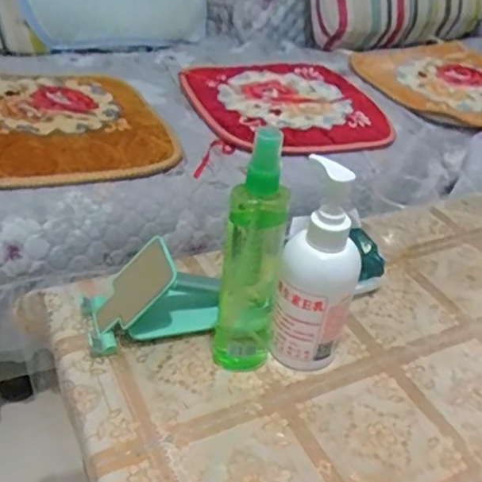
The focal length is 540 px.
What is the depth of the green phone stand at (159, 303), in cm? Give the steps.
Edges: (84, 312), (219, 280)
True size: about 12.5 cm
Size in pixels = sqrt((219 - 84)^2 + (312 - 280)^2) = 139 px
Depth = focal length * true size / size in pixels = 540 * 12.5 / 139 = 48.6 cm
